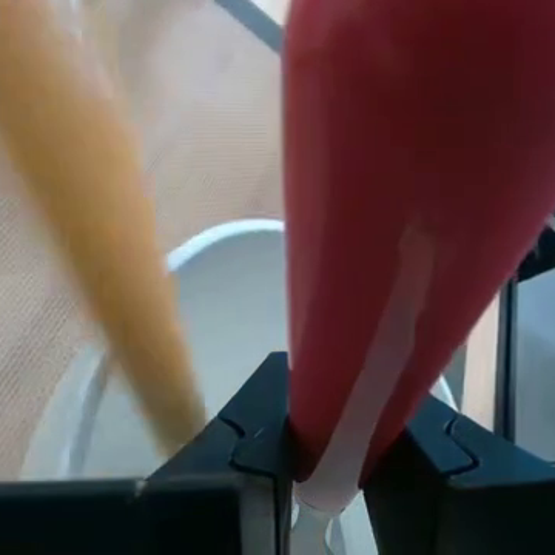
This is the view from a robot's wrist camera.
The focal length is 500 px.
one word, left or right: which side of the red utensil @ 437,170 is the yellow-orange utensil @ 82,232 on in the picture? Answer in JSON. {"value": "left"}
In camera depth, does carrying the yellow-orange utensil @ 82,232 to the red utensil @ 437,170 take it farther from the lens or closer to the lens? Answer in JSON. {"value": "closer"}
